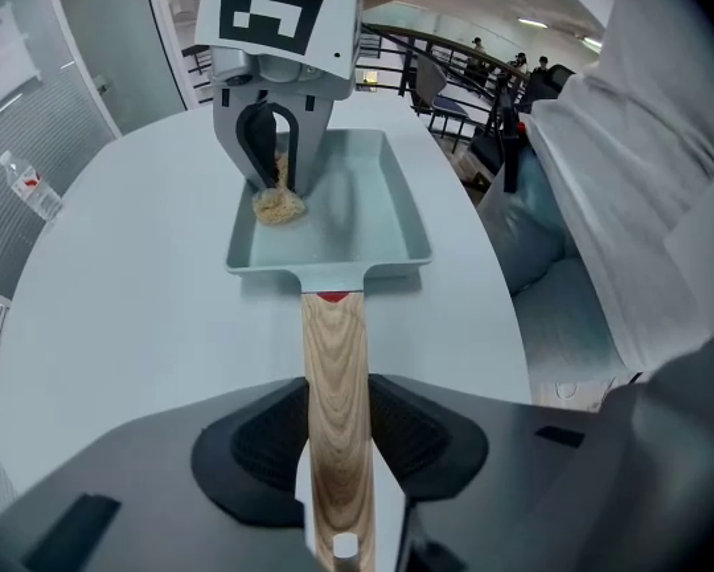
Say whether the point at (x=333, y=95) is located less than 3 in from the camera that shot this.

no

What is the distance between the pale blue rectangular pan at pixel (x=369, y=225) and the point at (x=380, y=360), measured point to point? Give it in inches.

4.9 in

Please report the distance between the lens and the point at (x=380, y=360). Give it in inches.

5.7 in

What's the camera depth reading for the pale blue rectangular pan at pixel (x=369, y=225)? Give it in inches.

7.6 in

